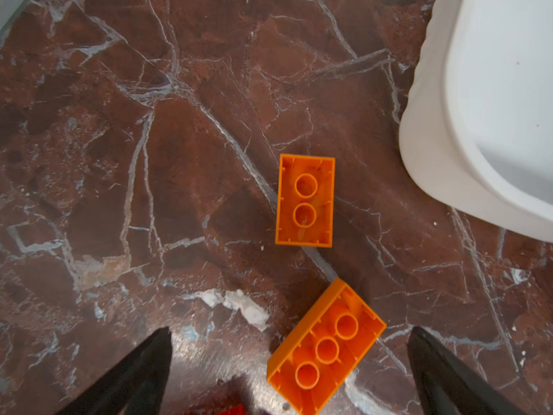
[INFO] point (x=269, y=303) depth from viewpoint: 6 inches
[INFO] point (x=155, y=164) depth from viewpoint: 6 inches
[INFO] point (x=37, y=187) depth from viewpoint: 6 inches
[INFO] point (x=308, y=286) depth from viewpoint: 6 inches
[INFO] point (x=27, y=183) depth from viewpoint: 6 inches
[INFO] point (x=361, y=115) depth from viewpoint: 6 inches
